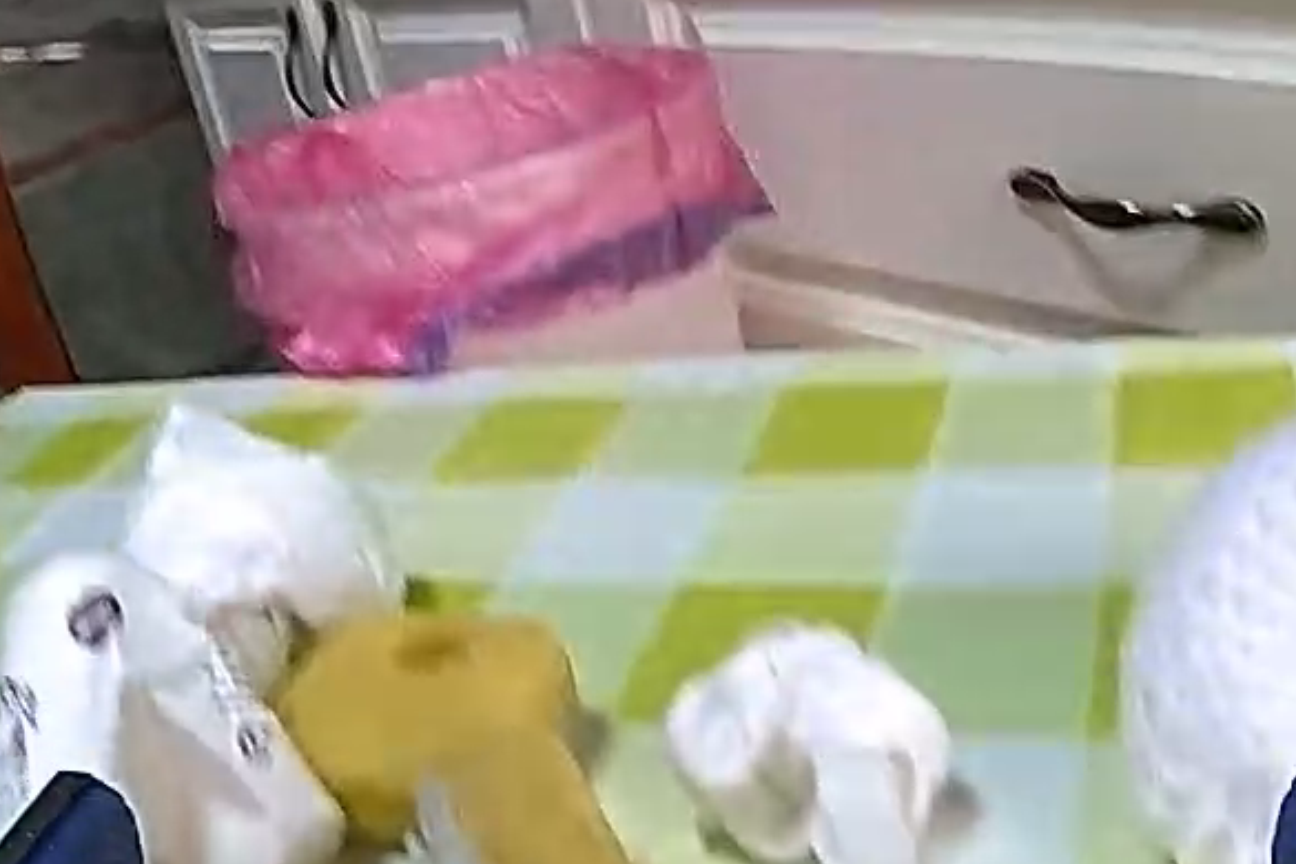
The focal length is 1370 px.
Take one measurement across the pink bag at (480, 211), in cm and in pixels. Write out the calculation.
Physical size ≈ 22.8 cm
Edge pixels: (237, 289), (729, 132)
Apparent size = √((729 - 237)² + (289 - 132)²) = 516 px
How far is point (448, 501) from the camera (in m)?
0.441
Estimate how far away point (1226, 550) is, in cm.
21.1
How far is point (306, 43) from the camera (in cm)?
110.0
